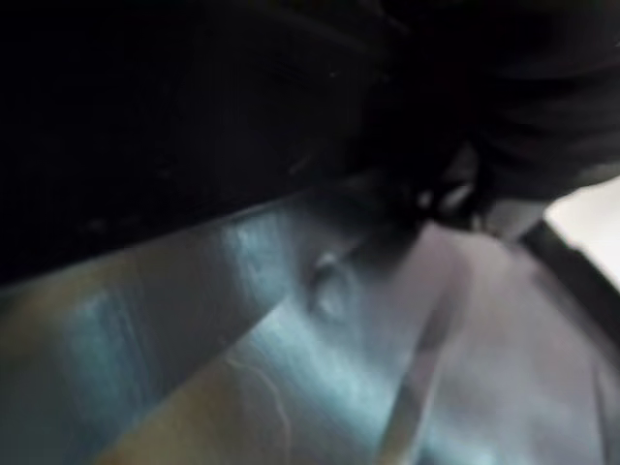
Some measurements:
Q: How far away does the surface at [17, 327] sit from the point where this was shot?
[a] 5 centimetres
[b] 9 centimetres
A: [b] 9 centimetres
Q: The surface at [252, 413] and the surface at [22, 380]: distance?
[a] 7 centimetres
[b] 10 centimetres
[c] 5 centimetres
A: [a] 7 centimetres
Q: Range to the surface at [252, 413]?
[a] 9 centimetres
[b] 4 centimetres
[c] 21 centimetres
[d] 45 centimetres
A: [a] 9 centimetres
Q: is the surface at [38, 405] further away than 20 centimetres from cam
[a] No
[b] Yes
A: [a] No
